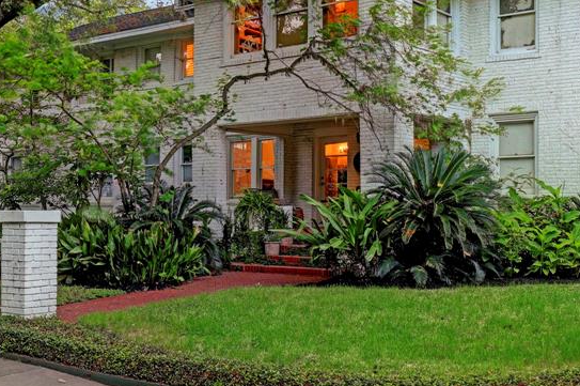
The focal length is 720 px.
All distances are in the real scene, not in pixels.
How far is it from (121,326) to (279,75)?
7.75 m

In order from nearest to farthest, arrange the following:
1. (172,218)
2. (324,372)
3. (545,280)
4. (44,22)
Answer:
(324,372) < (545,280) < (172,218) < (44,22)

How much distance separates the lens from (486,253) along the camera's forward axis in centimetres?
984

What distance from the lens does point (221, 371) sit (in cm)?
571

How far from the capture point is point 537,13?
13.9 m

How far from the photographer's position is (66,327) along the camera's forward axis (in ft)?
24.8

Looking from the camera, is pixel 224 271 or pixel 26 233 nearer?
pixel 26 233

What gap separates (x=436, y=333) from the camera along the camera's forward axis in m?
6.60

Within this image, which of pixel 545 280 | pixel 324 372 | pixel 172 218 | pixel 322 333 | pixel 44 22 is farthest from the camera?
pixel 44 22

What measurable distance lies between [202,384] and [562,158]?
10093 mm

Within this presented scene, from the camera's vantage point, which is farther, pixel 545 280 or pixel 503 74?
pixel 503 74

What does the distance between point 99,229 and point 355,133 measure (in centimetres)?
658

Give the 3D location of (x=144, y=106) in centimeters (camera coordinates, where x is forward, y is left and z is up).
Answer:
(1196, 242, 145)

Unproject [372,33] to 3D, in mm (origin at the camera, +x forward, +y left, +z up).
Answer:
(11697, -1356, 2625)

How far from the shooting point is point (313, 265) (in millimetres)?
11927

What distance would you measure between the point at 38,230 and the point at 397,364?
4.55 meters

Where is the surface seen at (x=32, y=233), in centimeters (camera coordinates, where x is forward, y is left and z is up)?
(812, 287, -45)

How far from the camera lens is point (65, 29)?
16.2m

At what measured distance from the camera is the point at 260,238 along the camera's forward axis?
14.2 m

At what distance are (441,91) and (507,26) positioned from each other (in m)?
2.41

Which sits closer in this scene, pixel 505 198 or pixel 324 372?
pixel 324 372

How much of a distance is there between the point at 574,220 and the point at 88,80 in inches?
306

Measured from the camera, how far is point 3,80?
37.5ft
